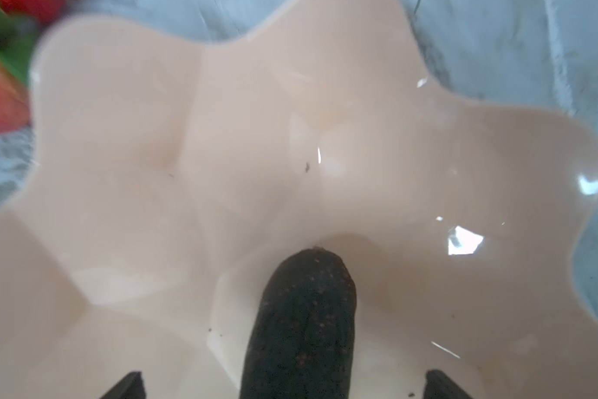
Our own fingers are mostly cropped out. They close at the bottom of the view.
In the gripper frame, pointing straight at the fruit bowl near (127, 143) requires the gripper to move up.
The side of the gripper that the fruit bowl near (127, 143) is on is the left.
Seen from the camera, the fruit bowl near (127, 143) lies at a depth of 11.4 cm.
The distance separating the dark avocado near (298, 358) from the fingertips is 1.6 cm.
